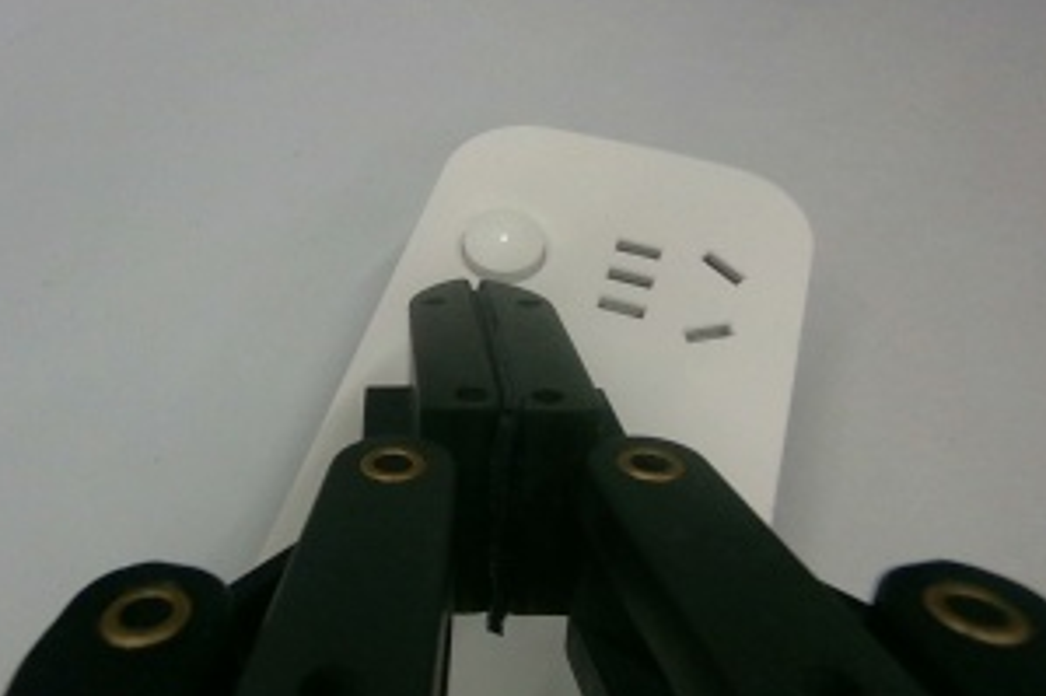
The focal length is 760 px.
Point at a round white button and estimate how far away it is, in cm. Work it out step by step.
Position in the image: (505, 243)
Edges: (463, 246), (543, 246)
Apparent span = 543 - 463 = 80 px
Actual span ≈ 1.4 cm
Depth = focal length * actual span / apparent span = 760 * 1.4 / 80 = 13.3 cm
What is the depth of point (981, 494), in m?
0.138
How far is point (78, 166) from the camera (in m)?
0.198
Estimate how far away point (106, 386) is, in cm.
16.3
